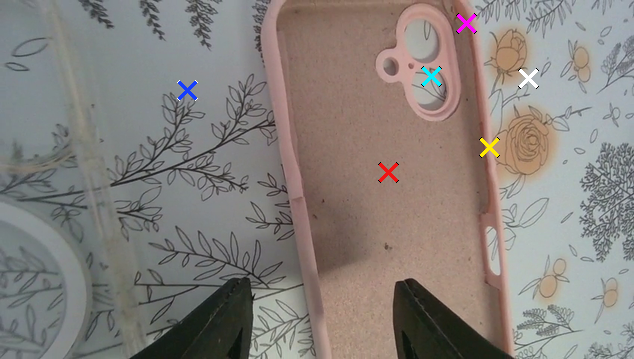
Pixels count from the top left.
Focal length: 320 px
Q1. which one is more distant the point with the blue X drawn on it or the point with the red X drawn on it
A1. point with the red X drawn on it

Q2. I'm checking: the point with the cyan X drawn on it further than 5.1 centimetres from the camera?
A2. yes

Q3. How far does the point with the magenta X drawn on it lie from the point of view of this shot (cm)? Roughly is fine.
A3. 12

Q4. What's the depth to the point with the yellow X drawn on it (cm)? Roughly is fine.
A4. 13

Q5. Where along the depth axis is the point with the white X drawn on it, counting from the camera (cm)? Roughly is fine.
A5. 14

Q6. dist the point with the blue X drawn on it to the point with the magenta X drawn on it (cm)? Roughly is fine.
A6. 10

